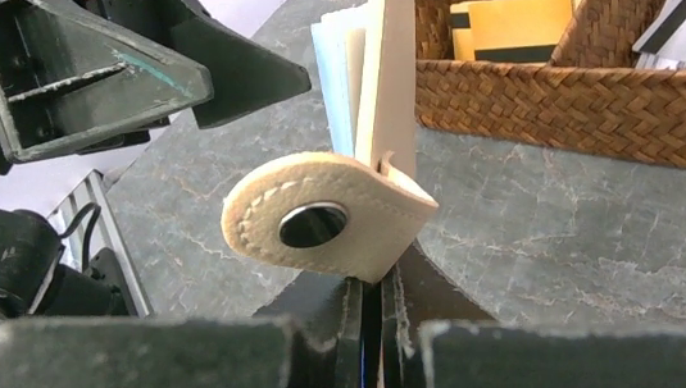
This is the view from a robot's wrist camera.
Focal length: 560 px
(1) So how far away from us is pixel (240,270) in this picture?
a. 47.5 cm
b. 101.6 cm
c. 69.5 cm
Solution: a
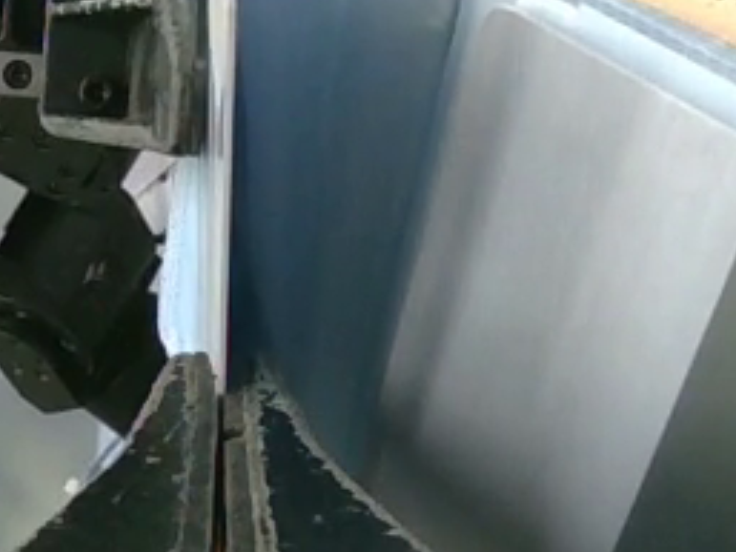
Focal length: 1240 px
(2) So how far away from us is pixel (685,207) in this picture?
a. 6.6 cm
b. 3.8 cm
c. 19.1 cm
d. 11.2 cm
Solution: d
